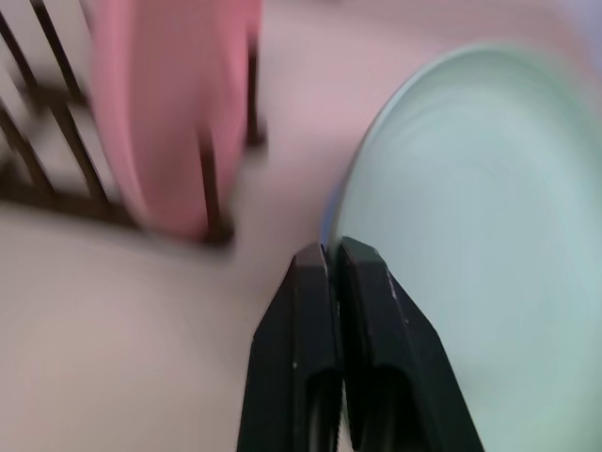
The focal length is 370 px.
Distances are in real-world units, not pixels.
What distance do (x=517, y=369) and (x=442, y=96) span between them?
0.112 metres

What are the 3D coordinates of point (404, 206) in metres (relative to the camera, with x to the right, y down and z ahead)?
(0.038, -0.007, 0.129)

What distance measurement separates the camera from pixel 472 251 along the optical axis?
0.475 feet

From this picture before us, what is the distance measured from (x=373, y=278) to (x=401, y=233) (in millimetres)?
58

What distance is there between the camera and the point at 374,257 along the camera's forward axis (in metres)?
0.081

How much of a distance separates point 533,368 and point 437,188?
0.280 feet

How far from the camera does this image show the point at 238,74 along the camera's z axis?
237 millimetres

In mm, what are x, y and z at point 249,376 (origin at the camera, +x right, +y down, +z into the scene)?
(-7, 25, 61)

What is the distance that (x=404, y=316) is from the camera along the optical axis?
2.64 inches

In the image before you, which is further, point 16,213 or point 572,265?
point 16,213

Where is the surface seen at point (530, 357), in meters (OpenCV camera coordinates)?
(0.096, 0.054, 0.151)

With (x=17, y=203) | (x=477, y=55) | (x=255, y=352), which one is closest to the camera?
(x=255, y=352)

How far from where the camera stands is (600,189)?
17.0 centimetres

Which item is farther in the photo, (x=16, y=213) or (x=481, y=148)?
(x=16, y=213)

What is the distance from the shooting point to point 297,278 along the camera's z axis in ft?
0.246

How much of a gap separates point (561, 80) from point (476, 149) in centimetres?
5.0

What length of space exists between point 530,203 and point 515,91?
4.8cm

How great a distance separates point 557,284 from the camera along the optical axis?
0.528 ft

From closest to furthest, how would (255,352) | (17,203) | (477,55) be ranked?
(255,352) < (477,55) < (17,203)

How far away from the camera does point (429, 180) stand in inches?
5.38

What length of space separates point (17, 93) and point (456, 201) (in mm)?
329

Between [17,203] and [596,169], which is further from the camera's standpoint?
[17,203]

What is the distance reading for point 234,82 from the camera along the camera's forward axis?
0.232 m
